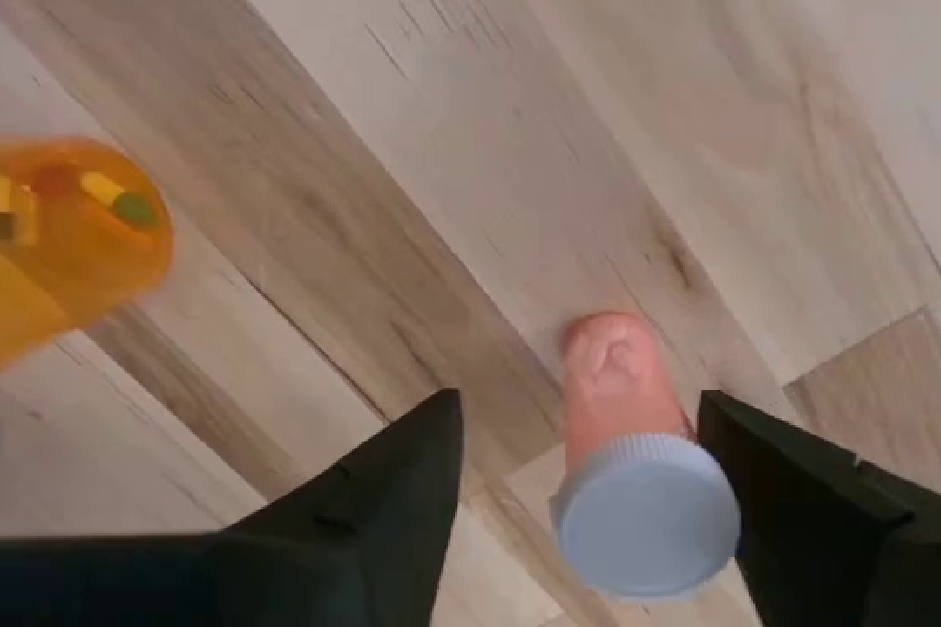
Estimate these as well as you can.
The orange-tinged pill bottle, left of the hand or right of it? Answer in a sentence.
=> The lateral correction needed for the orange-tinged pill bottle is to the left.
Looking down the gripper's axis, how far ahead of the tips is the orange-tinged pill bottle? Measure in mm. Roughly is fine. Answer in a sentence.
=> Along where the gripper points, the separation between its tips and the orange-tinged pill bottle is 15 millimeters.
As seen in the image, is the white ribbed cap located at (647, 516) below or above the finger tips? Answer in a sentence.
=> The white ribbed cap located at (647, 516) appears below the finger tips in the image.
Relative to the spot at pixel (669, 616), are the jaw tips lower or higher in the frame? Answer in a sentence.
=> In the frame, the jaw tips appear higher than the spot at pixel (669, 616).
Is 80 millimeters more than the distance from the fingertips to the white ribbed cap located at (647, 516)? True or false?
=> true
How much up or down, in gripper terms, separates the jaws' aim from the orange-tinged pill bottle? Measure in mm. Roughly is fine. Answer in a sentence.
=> The TCP, moving up or down in the tool frame to center on the orange-tinged pill bottle, needs to go 33 millimeters up.
